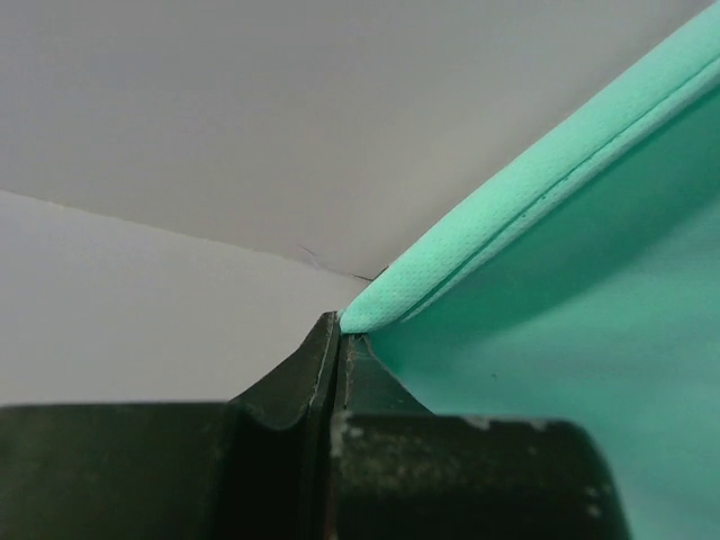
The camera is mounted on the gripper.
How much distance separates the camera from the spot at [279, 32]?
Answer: 16.0 inches
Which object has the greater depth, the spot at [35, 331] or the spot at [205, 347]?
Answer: the spot at [205, 347]
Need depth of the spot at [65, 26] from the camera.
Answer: 14.2 inches
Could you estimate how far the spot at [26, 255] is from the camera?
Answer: 18.2 inches
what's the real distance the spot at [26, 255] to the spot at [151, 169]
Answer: 6.2 inches
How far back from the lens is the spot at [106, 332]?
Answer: 18.6 inches
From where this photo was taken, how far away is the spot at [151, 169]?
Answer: 19.9 inches
